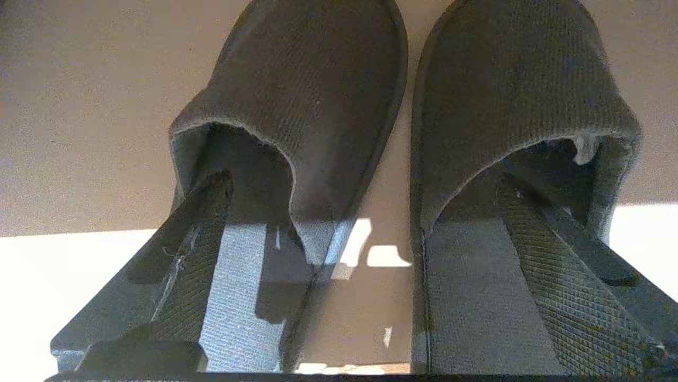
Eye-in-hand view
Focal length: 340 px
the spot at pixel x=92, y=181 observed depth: 188 millimeters
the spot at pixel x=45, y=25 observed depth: 204 millimeters
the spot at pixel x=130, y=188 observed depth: 187 millimeters
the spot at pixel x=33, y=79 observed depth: 200 millimeters
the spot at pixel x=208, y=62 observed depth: 202 millimeters
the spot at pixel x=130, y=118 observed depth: 196 millimeters
